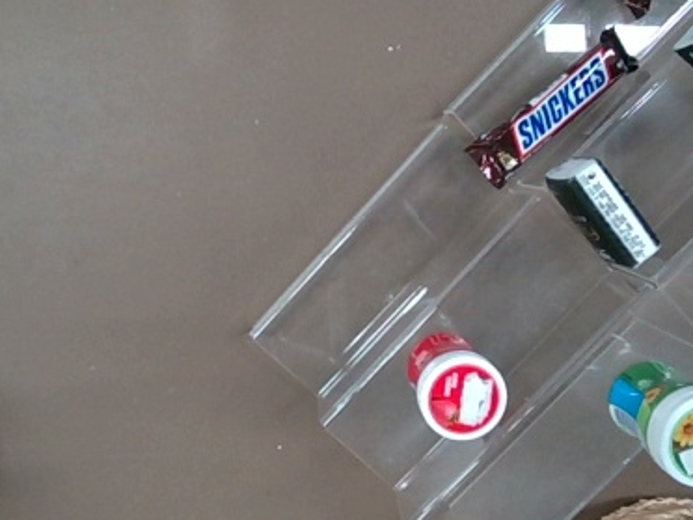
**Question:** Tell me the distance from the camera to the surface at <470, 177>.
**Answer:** Relative to the camera, the surface at <470, 177> sits at a depth of 591 mm.

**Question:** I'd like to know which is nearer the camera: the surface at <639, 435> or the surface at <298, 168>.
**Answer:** Looking at the surface at <639, 435> and the surface at <298, 168>, what sits nearer the lens is the surface at <639, 435>.

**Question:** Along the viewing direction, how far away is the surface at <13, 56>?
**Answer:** The distance between the lens and the surface at <13, 56> is 588 mm.

